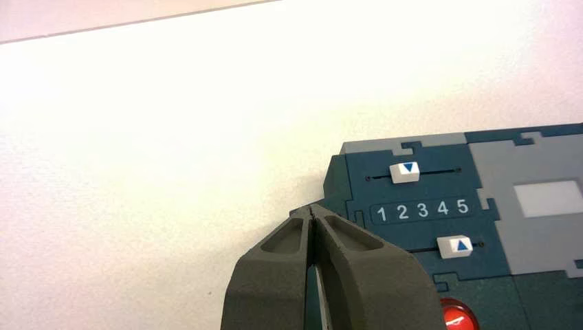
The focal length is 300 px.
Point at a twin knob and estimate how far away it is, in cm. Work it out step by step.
Location: (454, 246)
Endpoints: (439, 248), (471, 245)
Apparent size = sqrt((471 - 439)^2 + (248 - 245)^2) = 32 px
Real size: about 2.1 cm
Depth = focal length * real size / apparent size = 300 * 2.1 / 32 = 19.7 cm
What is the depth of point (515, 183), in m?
0.225
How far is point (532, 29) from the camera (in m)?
0.393
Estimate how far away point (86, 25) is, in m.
0.395
